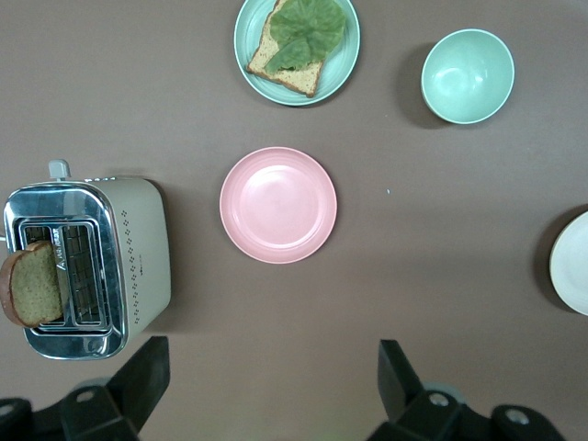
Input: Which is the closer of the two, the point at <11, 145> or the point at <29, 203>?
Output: point at <29, 203>
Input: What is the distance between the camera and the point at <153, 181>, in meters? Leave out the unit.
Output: 0.629
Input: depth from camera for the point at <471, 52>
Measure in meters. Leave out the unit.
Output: 0.549
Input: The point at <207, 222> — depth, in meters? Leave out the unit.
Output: 0.636
